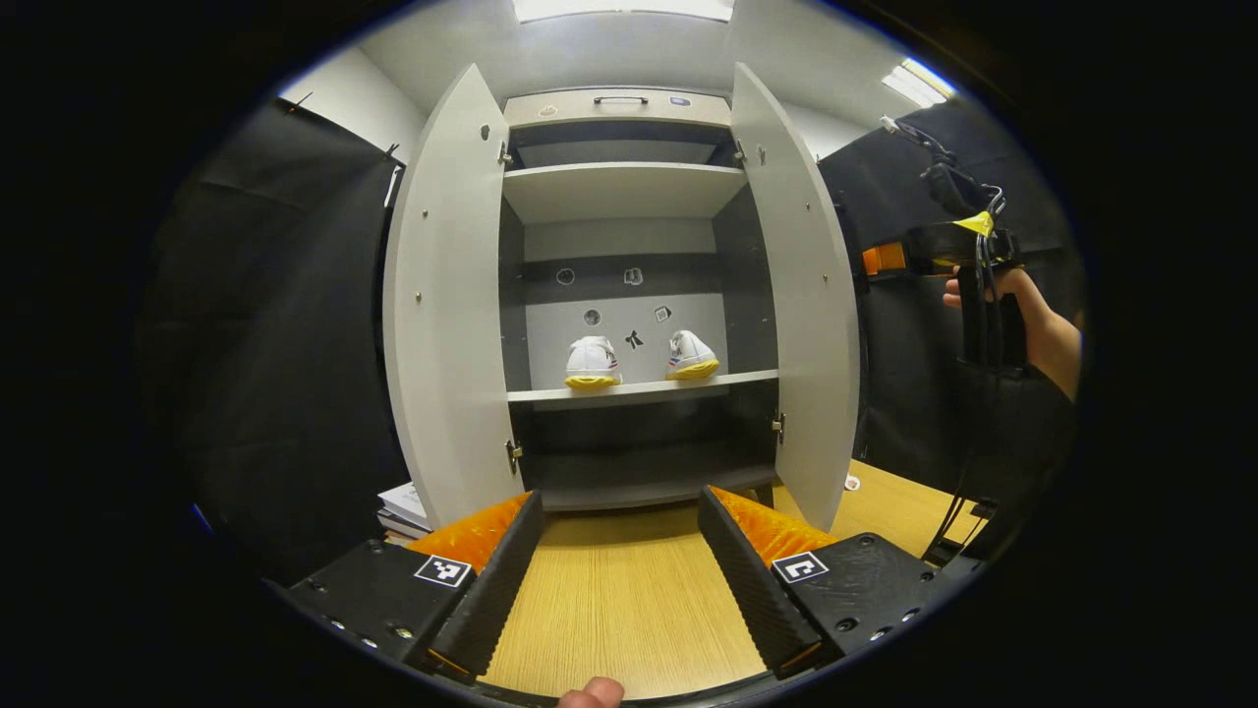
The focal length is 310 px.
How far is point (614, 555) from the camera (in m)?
0.48
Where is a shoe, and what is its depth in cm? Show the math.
Pixel: (592, 355)
Endpoints: (567, 362), (616, 362)
Apparent span = 616 - 567 = 49 px
Real span ≈ 7.1 cm
Distance from the camera = focal length · real span / apparent span = 310 · 7.1 / 49 = 44.9 cm
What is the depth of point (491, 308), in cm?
47.2
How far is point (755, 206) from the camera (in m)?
0.50
